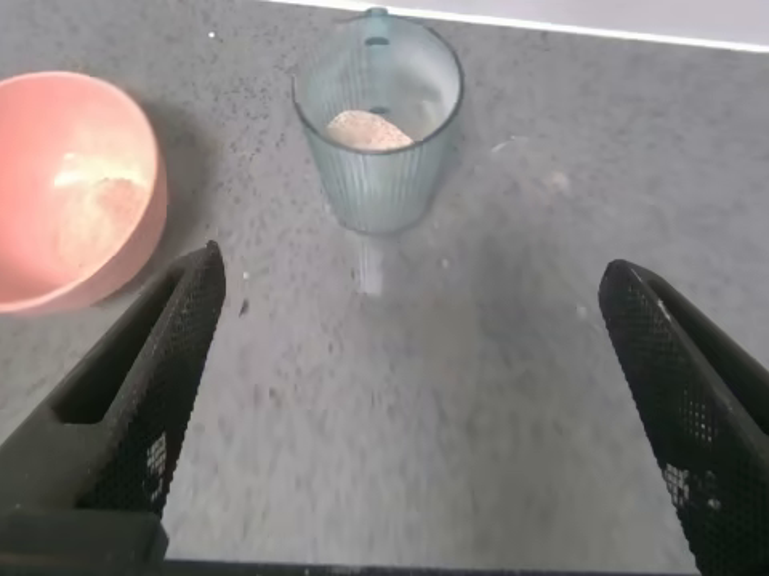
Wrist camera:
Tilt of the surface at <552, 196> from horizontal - 0 degrees
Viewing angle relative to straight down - 20 degrees
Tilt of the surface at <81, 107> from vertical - 26 degrees
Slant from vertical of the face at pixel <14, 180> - 30 degrees
